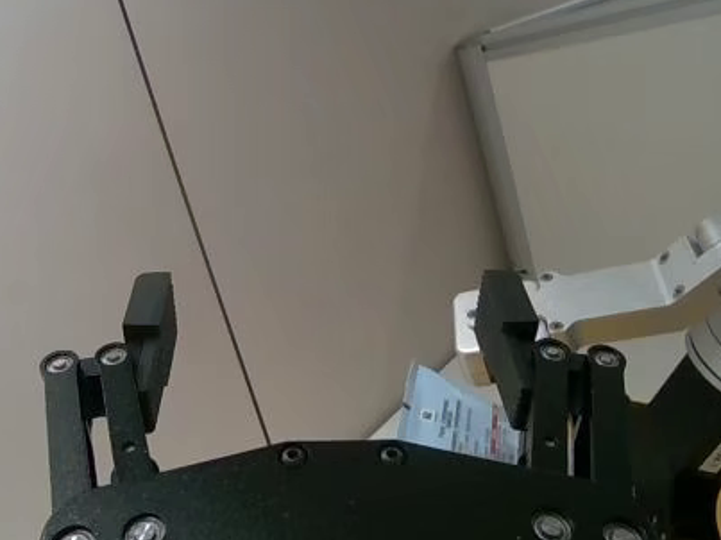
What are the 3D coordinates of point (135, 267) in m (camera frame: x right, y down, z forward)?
(-0.170, -0.002, 0.520)

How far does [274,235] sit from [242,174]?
0.067 m

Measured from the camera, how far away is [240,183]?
581mm

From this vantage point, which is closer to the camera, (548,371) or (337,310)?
(548,371)

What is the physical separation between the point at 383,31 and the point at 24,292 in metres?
0.414

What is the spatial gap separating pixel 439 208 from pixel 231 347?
293mm

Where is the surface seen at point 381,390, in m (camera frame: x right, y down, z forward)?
(0.021, 0.126, 0.758)

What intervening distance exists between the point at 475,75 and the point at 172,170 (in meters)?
0.381

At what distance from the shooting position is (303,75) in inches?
24.04

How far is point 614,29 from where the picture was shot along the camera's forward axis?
0.642 metres

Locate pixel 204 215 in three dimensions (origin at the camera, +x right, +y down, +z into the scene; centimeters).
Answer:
(-12.6, -4.4, 55.9)

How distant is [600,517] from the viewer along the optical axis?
0.116m

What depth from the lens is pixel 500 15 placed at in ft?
2.657

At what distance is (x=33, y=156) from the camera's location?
0.447 meters

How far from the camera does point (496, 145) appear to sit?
31.51 inches

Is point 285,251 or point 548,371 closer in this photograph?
point 548,371

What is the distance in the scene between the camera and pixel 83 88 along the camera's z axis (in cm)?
46.5

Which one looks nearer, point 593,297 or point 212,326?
point 593,297

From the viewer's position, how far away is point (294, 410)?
67.7cm

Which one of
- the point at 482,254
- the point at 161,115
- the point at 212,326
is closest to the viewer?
the point at 161,115

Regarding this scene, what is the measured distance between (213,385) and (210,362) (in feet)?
0.073

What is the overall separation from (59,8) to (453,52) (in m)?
0.440

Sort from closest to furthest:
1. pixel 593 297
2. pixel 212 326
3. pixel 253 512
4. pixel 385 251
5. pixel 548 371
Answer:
pixel 253 512 → pixel 548 371 → pixel 593 297 → pixel 212 326 → pixel 385 251
